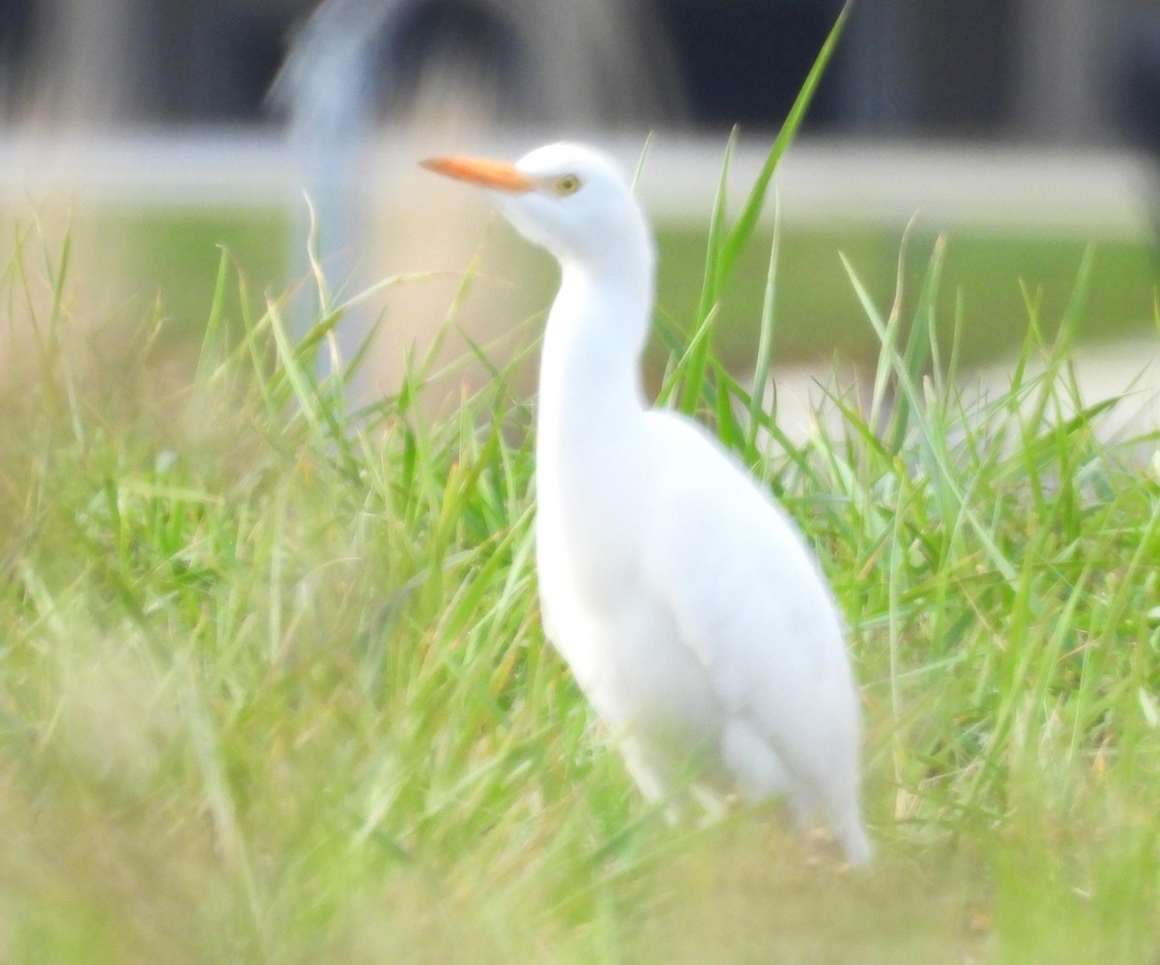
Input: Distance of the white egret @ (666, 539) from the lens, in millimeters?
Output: Around 1368 mm
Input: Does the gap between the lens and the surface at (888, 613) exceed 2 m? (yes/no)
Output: No
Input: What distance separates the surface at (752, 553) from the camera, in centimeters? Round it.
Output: Around 139 cm
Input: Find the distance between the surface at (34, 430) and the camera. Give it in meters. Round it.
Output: Around 1.41 m
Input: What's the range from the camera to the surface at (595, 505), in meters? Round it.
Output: Around 1.36 m
